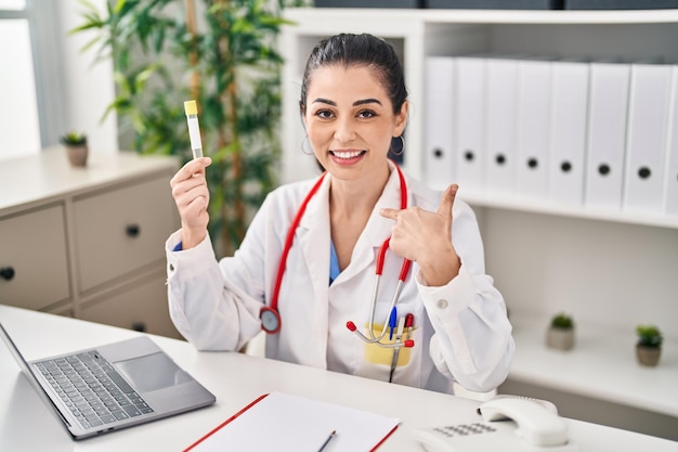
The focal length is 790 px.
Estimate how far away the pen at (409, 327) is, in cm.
148.4
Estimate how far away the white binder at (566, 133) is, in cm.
199.6
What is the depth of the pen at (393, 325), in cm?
147.9
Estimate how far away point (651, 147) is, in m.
1.90
